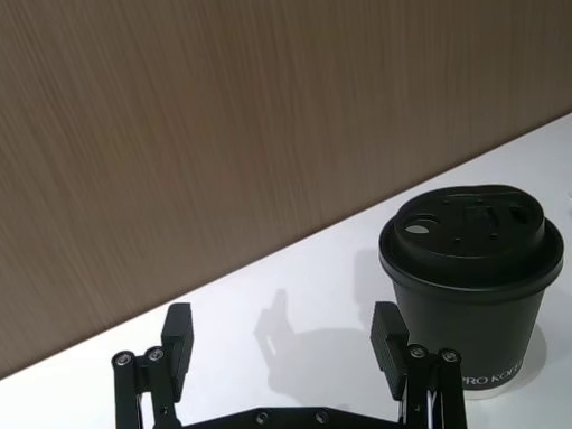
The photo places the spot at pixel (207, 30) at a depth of 33 centimeters.
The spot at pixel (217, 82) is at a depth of 35 centimeters.
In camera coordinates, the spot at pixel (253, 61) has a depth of 36 centimeters.
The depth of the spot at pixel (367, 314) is 33 centimeters.
